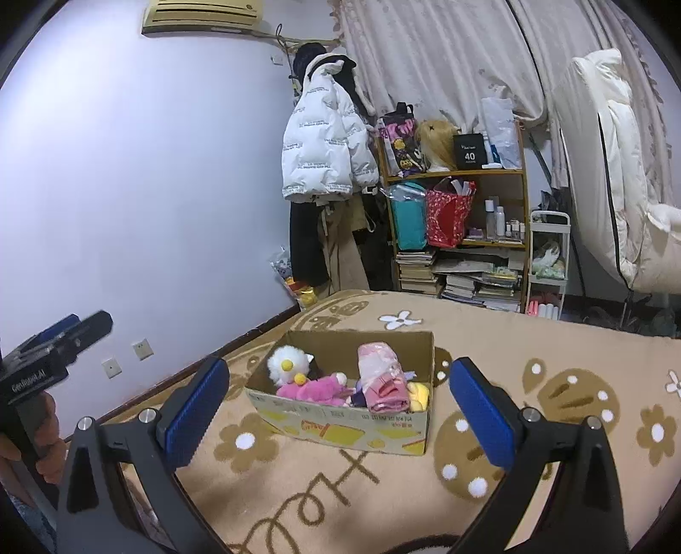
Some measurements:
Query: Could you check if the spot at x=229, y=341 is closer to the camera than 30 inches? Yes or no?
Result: No.
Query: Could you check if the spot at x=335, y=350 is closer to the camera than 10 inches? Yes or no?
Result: No.
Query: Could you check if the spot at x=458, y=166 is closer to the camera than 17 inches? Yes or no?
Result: No.
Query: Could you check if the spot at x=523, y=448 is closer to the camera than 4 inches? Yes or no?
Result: Yes.
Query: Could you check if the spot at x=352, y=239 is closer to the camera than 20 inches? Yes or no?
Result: No.
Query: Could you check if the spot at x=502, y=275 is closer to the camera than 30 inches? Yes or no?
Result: No.
